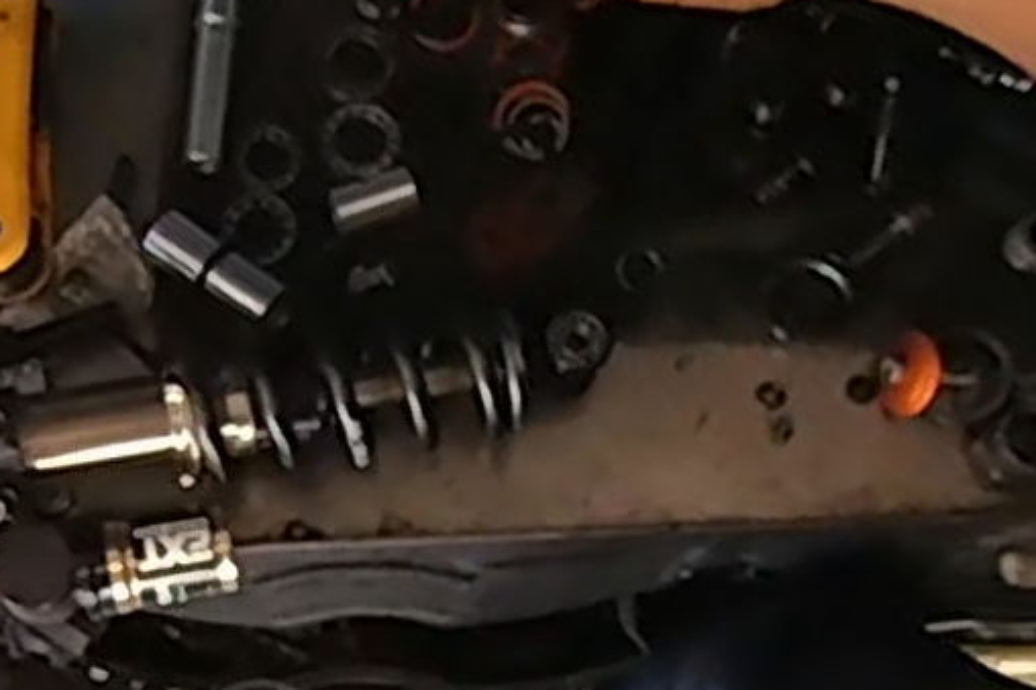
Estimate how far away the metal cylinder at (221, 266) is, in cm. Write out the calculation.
Edges: (148, 227), (276, 309)
Actual span ≈ 5.8 cm
Span in the image = √((276 - 148)² + (309 - 227)²) = 152 px
Focal length ≈ 1510 px
Distance = focal length · actual span / span in the image = 1510 · 5.8 / 152 = 57.6 cm
